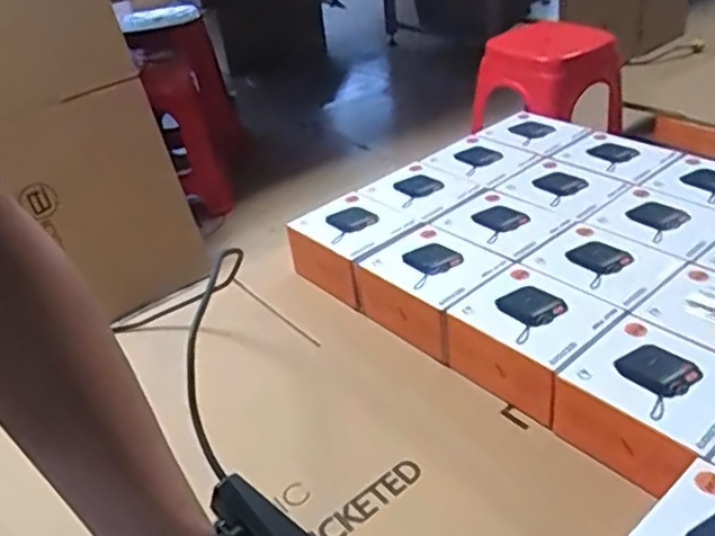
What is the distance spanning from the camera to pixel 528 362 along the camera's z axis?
20.61 inches

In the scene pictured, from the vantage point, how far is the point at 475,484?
503 millimetres

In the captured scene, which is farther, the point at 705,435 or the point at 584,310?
the point at 584,310

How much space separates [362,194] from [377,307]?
0.166 m

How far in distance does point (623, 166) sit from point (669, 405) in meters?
0.356

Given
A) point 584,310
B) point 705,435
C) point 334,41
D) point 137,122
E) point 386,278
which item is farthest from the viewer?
point 334,41

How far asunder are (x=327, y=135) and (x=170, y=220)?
1.020m

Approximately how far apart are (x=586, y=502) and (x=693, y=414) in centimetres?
9.5

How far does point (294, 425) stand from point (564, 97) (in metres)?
1.310

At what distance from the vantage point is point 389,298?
0.627m

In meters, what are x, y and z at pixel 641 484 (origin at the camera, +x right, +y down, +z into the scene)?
(0.203, 0.155, 0.482)

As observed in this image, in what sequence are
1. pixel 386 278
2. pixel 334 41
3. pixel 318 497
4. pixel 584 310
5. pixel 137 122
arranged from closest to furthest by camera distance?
pixel 318 497, pixel 584 310, pixel 386 278, pixel 137 122, pixel 334 41

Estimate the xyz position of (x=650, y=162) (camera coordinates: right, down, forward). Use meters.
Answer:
(0.325, -0.117, 0.747)

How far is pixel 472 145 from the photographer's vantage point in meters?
0.836

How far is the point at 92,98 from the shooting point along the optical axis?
4.493 feet

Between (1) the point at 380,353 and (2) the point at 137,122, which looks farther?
(2) the point at 137,122

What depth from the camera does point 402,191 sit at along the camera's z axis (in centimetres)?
76.0

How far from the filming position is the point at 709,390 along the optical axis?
1.568 ft

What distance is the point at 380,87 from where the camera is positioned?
2642 mm

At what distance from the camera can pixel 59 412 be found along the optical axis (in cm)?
32.8

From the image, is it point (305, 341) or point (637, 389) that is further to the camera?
point (305, 341)

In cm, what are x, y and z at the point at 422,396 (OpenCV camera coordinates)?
(5.7, 11.2, 58.3)

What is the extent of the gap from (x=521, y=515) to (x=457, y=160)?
0.451 meters
